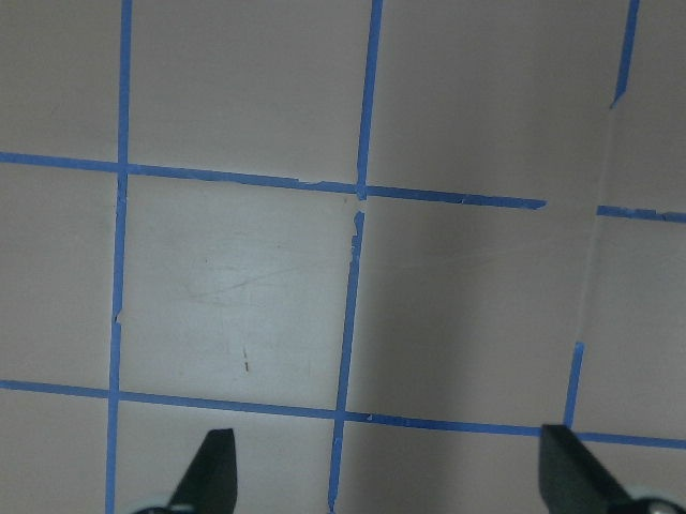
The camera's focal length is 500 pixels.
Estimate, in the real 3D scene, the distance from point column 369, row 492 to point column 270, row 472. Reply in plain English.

In the real scene, point column 369, row 492 and point column 270, row 472 are separated by 11 centimetres, point to point.

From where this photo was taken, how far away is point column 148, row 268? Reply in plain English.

Point column 148, row 268 lies at roughly 51 centimetres from the camera.

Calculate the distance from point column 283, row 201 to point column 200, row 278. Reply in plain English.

distance from point column 283, row 201 to point column 200, row 278 is roughly 12 centimetres

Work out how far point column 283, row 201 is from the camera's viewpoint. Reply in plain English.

Point column 283, row 201 is at a depth of 50 centimetres.

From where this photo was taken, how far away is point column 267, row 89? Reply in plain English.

The estimated depth of point column 267, row 89 from the camera is 48 centimetres.

